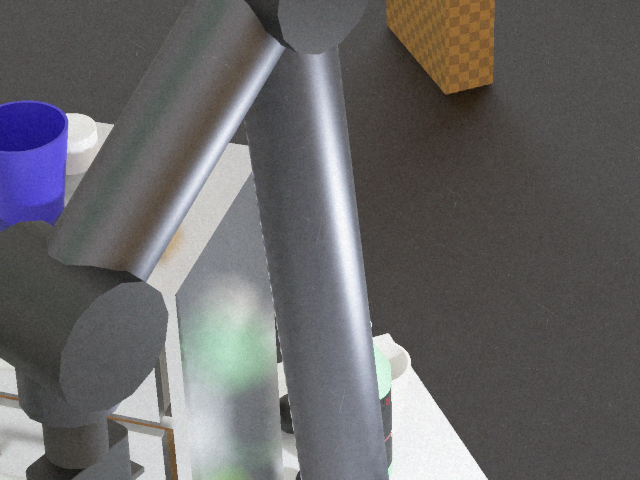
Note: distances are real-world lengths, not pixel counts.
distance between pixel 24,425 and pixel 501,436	1.5 metres
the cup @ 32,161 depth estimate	1.8 metres
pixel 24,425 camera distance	1.9 metres
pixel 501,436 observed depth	3.3 metres
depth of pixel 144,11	4.4 metres
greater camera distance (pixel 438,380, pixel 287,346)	pixel 438,380
